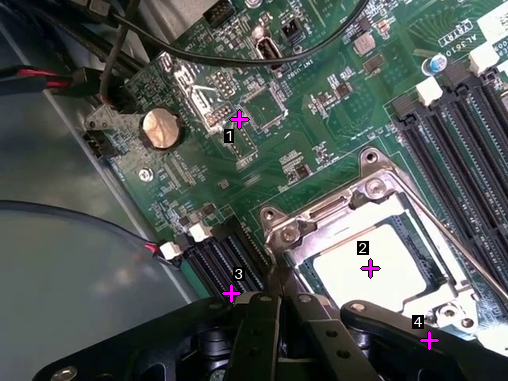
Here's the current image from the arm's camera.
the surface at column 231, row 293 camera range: 0.173 metres.
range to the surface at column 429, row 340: 0.082 metres.
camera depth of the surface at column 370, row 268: 0.148 metres.
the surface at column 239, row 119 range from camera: 0.153 metres.
